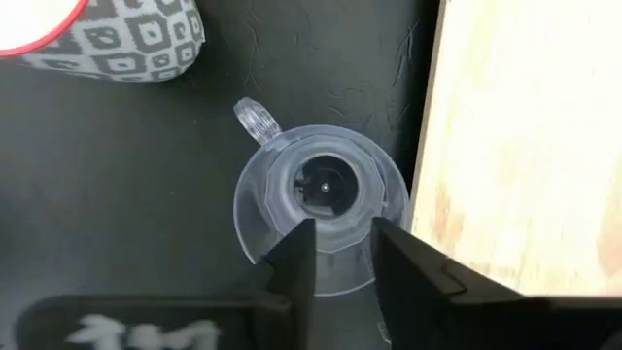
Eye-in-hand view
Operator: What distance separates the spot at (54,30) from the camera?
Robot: I'd estimate 10.7 centimetres.
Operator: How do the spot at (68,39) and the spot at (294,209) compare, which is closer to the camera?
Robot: The closer one is the spot at (68,39).
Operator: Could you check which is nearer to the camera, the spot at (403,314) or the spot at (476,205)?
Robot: The closer one is the spot at (403,314).
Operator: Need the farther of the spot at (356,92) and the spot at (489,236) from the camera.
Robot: The spot at (356,92) is the more distant one.
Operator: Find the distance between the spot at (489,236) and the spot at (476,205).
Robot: I'd say 1.8 centimetres.
